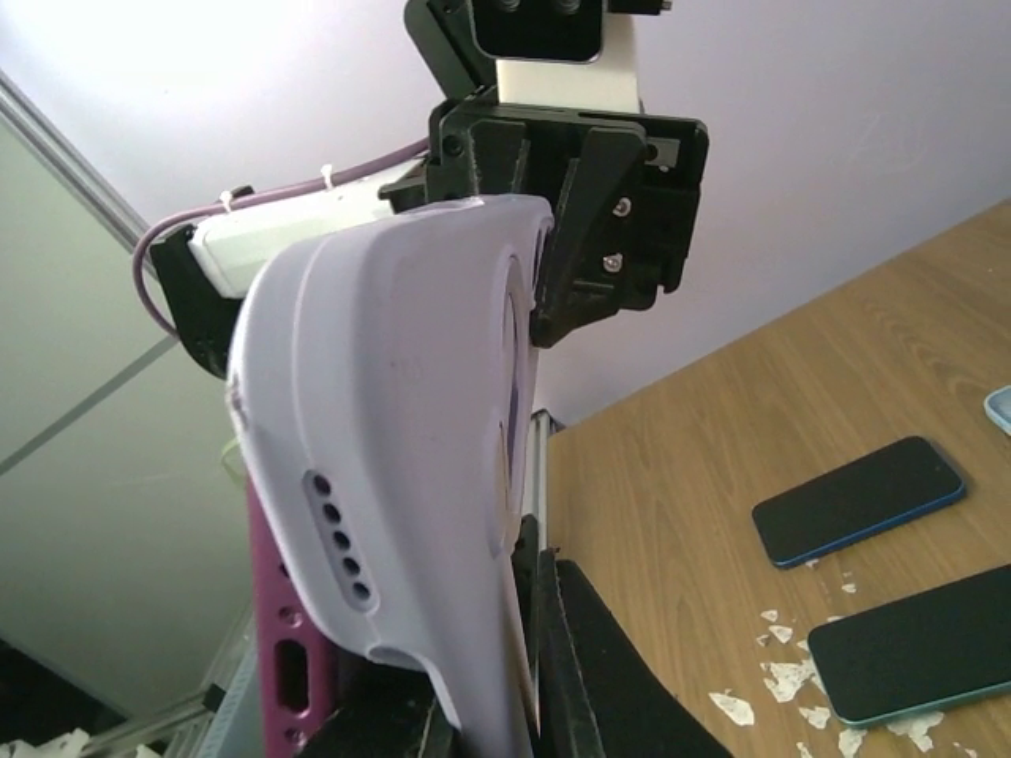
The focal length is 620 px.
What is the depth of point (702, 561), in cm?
53.1
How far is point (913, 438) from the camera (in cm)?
48.7
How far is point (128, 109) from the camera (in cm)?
72.1
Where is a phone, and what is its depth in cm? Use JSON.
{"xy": [901, 482], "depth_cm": 46.5}
